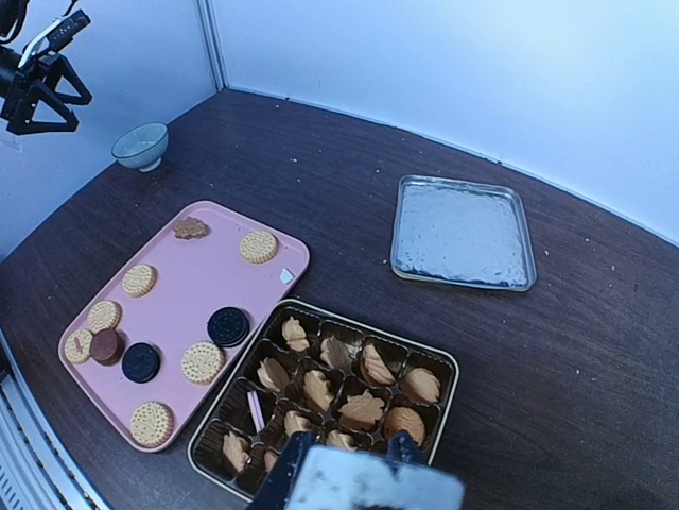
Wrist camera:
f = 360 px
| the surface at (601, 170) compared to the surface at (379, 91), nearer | surface at (601, 170) |
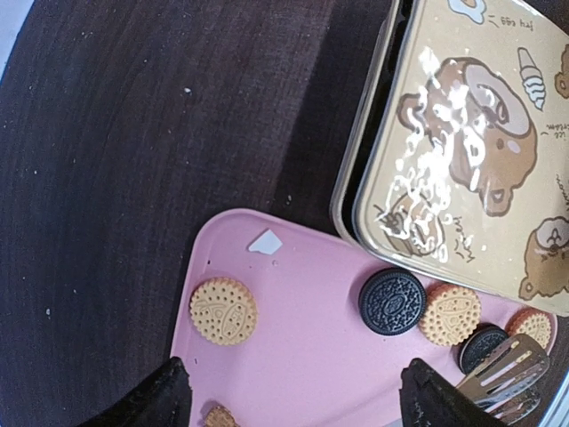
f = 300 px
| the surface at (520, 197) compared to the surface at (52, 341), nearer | surface at (520, 197) |
